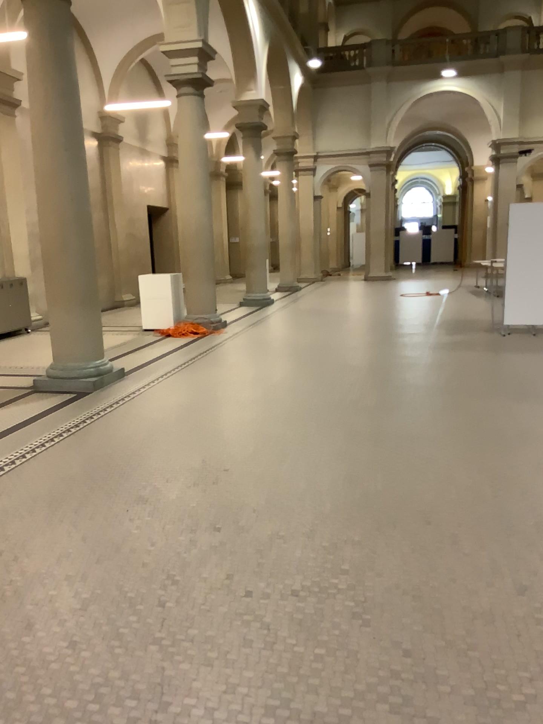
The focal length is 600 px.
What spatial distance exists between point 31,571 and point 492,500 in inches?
97.1

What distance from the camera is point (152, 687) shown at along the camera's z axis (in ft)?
6.78

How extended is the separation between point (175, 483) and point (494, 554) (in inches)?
76.8

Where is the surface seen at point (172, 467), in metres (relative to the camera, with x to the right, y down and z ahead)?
(-0.67, 0.78, 4.12)

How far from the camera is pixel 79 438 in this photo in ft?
15.6

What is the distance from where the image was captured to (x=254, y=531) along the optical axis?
315 cm

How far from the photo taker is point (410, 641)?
2.24 meters

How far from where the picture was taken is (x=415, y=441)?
14.5 ft

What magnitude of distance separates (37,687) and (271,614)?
0.90 metres

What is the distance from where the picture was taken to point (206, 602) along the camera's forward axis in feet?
8.34

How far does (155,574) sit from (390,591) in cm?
107

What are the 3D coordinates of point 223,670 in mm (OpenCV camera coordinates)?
(-168, 1133, 2143)

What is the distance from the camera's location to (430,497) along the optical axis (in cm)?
346

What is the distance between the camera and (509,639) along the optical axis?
2254mm

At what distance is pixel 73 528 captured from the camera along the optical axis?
3242 millimetres

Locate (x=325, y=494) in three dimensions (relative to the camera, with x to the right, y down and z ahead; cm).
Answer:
(33, 84, 356)
